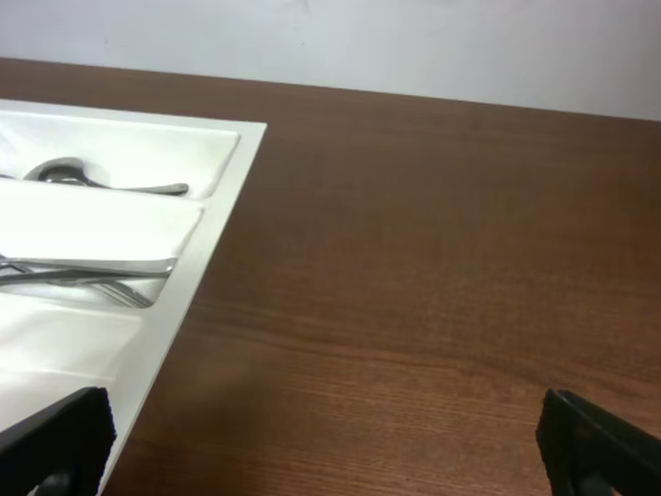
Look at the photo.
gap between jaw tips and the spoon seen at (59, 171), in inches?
The gap is 15.3in.
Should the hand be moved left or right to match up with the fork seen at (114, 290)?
Left, judging by the image.
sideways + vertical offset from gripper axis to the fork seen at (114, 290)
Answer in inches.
Shift 5.6in left and 3.2in down.
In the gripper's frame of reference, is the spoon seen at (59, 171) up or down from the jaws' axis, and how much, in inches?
It's 1.2in down.
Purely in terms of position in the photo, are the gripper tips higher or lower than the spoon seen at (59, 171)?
In the photo, the gripper tips appear lower than the spoon seen at (59, 171).
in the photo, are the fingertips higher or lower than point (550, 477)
In the photo, the fingertips appear higher than point (550, 477).
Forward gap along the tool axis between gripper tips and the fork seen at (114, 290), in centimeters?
Looks like 19.1cm.
